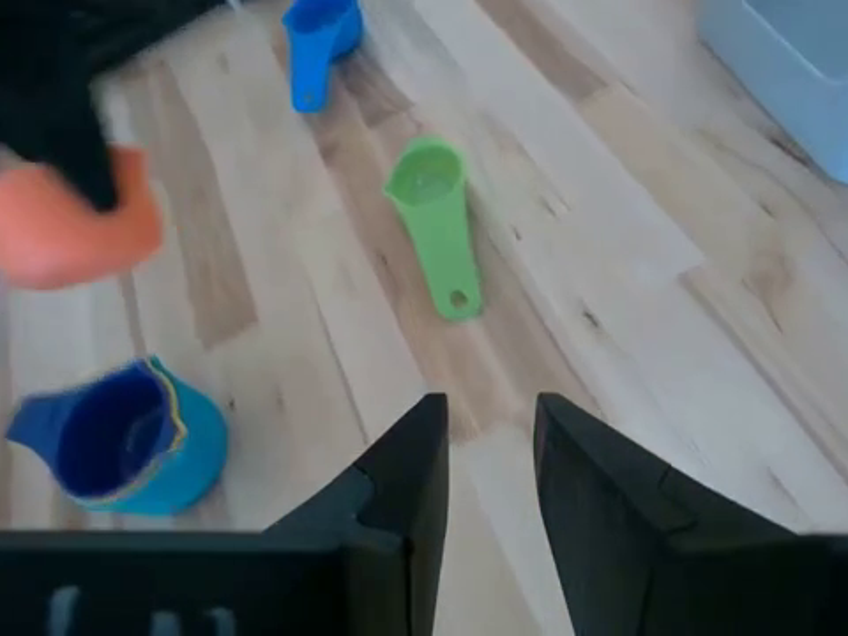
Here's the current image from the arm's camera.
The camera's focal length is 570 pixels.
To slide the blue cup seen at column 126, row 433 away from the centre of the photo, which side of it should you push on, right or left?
Right
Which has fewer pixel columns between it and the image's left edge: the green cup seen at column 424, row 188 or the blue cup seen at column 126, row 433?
The blue cup
